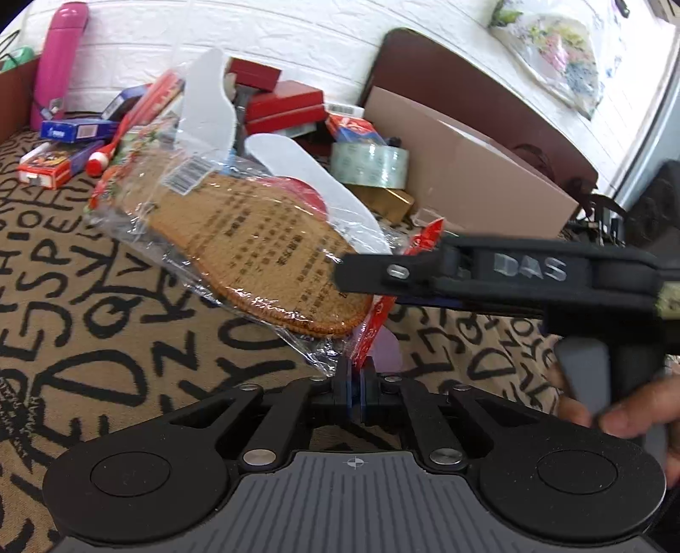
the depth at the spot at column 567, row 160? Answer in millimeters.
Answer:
708 mm
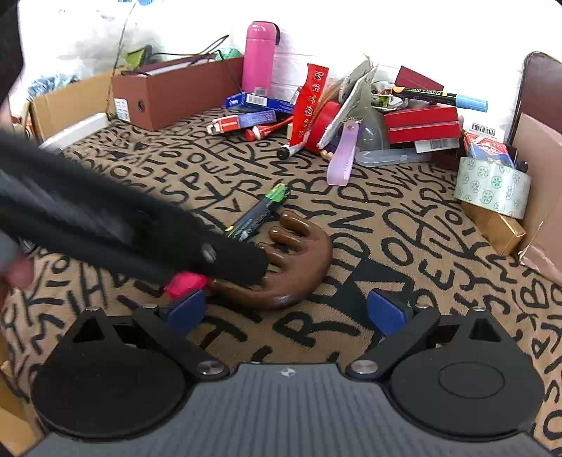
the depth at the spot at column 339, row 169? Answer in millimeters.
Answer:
262 mm
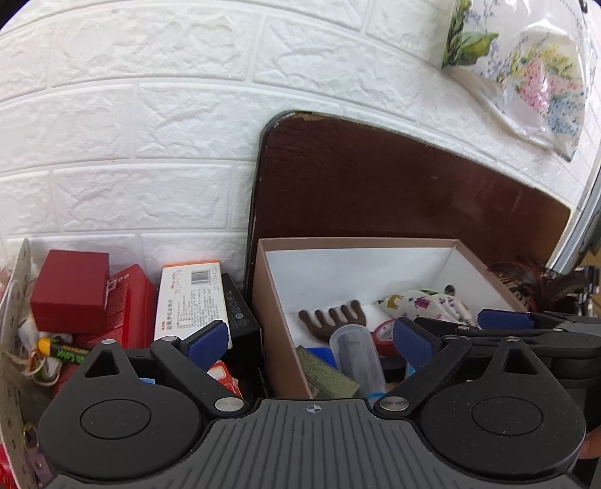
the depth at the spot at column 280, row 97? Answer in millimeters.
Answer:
227 mm
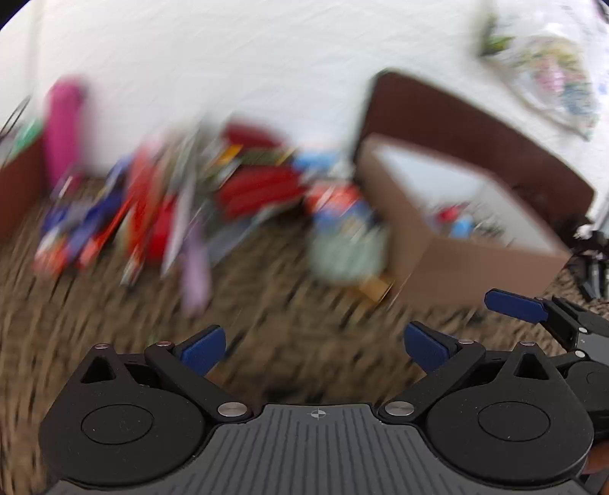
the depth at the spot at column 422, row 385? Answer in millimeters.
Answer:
70 mm
